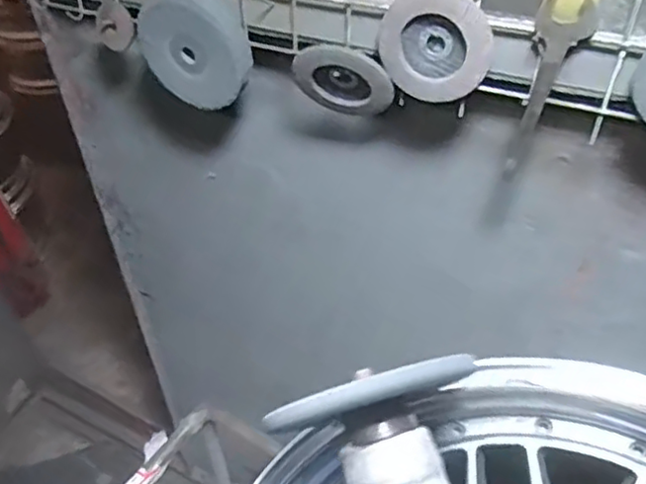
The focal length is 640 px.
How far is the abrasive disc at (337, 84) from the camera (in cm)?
62.0
